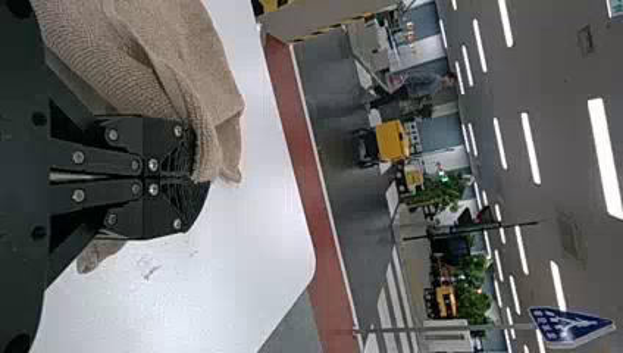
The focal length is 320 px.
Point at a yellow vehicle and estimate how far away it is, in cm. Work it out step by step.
Position in the image: (384, 141)
Endpoints: (379, 125), (385, 161)
Size in the image = √((385 − 379)² + (161 − 125)²) = 36 px
Real size ≈ 54.2 cm
Depth = focal length × real size / size in the image = 320 × 54.2 / 36 = 481.8 cm
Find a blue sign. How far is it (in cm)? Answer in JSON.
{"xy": [569, 328], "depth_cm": 237.5}
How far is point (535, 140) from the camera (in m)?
5.293
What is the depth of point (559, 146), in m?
4.396
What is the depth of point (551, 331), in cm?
239.3
